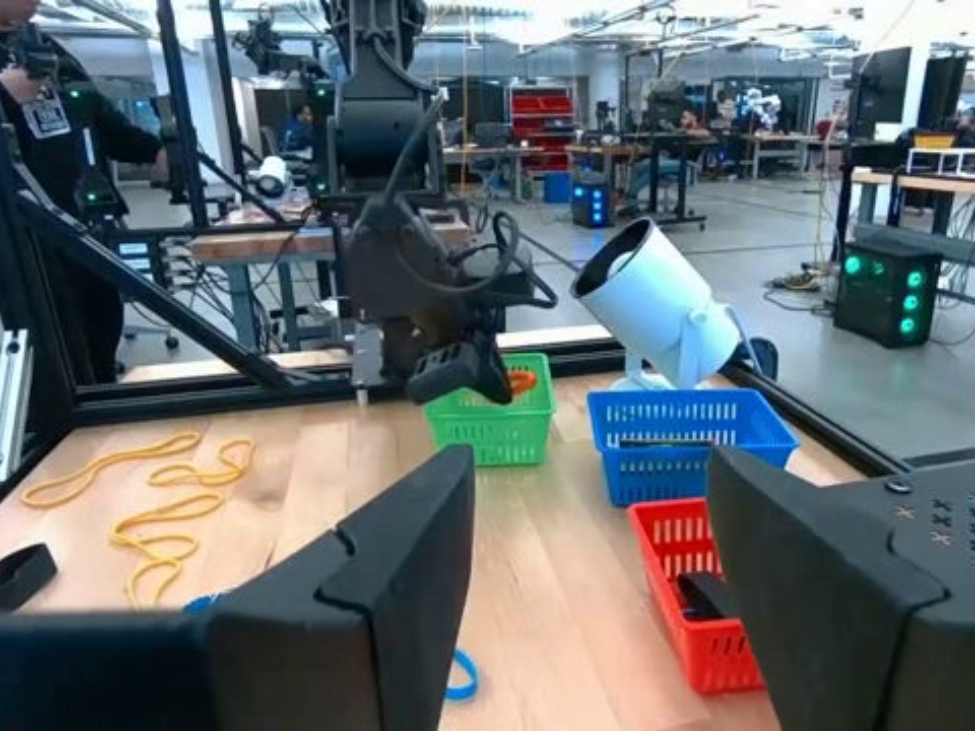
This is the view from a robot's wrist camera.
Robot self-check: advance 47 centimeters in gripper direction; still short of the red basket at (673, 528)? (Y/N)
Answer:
N
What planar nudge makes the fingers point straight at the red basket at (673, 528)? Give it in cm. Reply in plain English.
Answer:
The end effector points straight at the red basket at (673, 528) after shifting 7.5 centimeters right and 19.2 centimeters down.
